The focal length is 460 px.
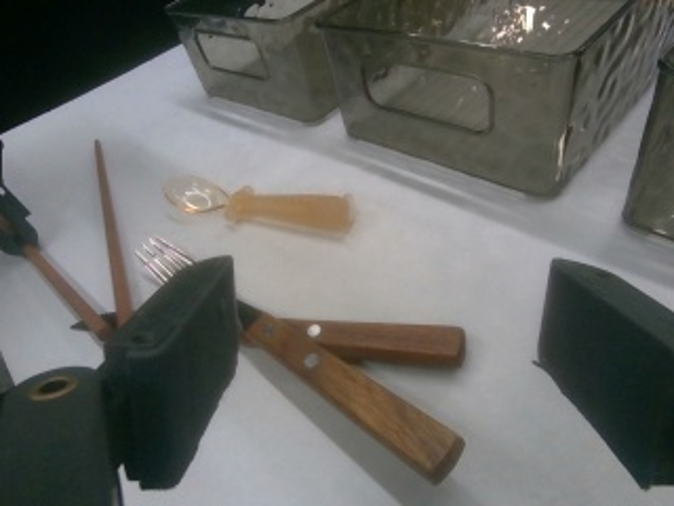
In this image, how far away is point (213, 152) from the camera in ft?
1.130

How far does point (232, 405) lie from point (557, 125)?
7.39 inches

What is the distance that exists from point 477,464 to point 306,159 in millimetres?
217

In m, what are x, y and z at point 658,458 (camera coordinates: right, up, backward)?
(0.048, -0.031, -0.067)

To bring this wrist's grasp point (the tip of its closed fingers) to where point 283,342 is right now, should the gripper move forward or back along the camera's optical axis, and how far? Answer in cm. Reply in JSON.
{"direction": "forward", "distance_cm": 7.1}

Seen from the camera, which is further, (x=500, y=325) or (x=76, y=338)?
(x=76, y=338)

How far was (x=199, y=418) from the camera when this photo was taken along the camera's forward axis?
7.9 centimetres

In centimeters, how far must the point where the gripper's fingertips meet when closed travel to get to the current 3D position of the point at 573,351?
4.5

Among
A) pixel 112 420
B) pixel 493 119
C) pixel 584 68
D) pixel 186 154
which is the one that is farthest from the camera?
pixel 186 154

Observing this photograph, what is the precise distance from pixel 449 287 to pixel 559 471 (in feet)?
0.282

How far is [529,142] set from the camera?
21.5cm

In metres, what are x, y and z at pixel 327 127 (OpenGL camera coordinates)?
(-0.007, 0.091, -0.333)

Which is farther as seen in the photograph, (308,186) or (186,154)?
(186,154)

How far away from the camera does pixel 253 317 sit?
0.200 metres

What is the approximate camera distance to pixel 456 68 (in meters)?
0.215

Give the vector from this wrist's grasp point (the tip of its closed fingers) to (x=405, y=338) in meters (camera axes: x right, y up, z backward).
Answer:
(0.016, -0.028, -0.071)

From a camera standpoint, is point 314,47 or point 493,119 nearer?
point 493,119

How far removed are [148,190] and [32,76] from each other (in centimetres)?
90.7

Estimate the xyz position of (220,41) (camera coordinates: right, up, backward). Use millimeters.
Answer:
(-88, 160, -346)

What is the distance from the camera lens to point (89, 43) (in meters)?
1.021

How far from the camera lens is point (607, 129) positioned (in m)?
0.247

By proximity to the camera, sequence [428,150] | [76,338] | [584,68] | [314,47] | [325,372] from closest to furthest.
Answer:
[325,372] < [584,68] < [76,338] < [428,150] < [314,47]

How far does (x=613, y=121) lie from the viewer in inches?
9.84

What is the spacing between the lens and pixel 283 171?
12.05 inches

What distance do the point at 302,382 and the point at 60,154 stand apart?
34.7 centimetres

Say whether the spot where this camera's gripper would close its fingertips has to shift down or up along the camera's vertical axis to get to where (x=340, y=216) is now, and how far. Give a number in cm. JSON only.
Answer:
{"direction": "up", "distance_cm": 2.6}

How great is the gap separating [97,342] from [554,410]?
0.213 m
